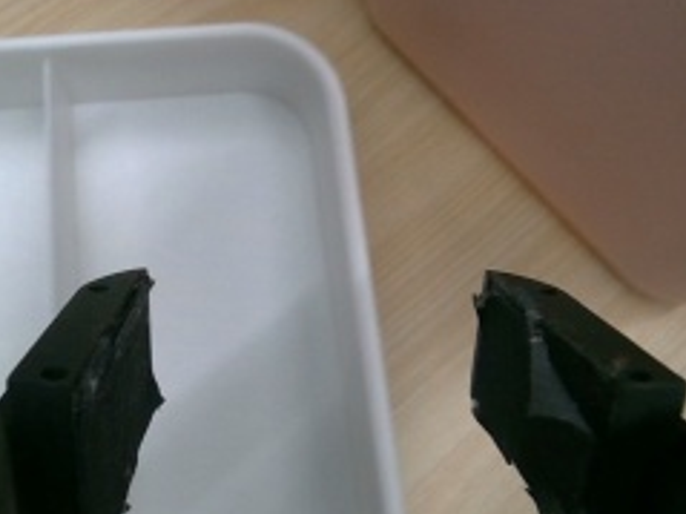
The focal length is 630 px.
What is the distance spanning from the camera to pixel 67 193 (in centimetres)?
16.9

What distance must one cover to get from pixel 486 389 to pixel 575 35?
0.093 meters

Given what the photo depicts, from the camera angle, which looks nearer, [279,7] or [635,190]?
[635,190]

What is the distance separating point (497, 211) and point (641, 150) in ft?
0.158

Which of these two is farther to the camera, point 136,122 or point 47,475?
point 136,122

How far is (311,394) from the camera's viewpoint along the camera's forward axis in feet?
0.578

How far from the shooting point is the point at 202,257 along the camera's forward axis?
0.181 metres

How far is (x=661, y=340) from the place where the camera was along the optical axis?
0.653 ft

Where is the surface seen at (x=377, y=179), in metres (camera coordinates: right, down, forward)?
(0.010, -0.024, 0.197)

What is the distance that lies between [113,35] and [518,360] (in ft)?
0.440

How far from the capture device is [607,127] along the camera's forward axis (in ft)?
0.539

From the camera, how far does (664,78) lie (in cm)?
14.4

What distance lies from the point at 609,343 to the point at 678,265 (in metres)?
0.108

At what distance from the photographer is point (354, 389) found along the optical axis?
6.42 inches

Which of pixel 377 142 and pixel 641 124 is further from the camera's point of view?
pixel 377 142

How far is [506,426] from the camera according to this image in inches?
3.78

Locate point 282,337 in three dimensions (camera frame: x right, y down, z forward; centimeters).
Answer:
(-1.8, 2.3, 17.9)

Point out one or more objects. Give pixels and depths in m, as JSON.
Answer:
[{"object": "white tray", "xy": [340, 159], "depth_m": 0.167}]
